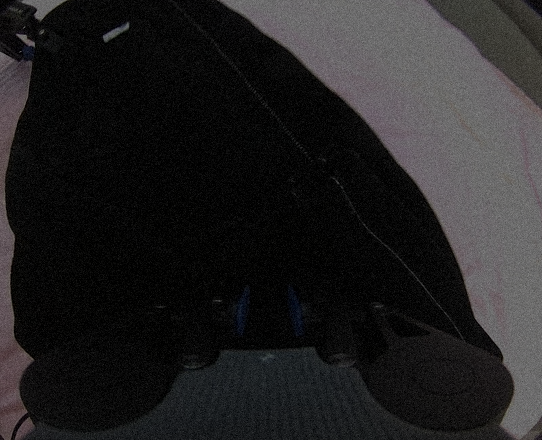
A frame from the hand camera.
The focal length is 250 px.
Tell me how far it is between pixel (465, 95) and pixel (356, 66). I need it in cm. I'd say 25.8 cm.
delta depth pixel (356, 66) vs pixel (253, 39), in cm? Something like 4.0 cm.
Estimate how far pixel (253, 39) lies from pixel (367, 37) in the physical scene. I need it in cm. That's roughly 19.7 cm.
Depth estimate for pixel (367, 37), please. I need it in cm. I'd say 27.2 cm.
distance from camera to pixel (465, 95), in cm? I'd estimate 29.9 cm.
